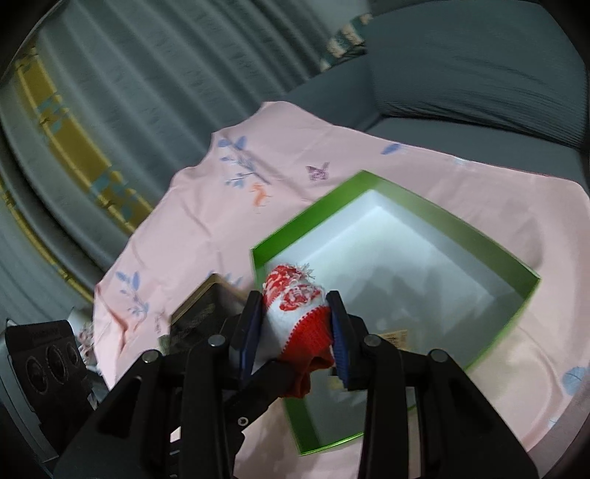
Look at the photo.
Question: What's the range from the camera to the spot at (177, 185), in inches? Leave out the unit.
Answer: 24.1

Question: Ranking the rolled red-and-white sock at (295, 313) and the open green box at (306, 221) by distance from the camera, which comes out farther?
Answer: open green box

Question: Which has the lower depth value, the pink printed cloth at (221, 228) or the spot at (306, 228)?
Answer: spot at (306, 228)

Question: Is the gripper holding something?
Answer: Yes, it is.

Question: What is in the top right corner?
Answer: A dark grey sofa.

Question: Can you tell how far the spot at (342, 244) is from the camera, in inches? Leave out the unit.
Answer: 12.7

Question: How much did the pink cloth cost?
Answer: Can't tell from the photo.

